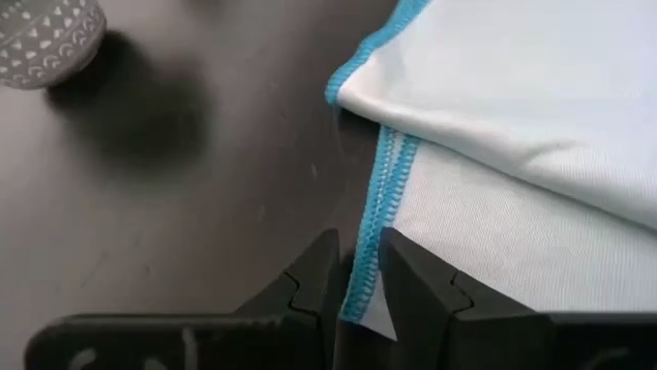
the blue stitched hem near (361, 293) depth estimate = 104 mm
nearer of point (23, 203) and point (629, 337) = point (629, 337)
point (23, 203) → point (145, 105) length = 87 mm
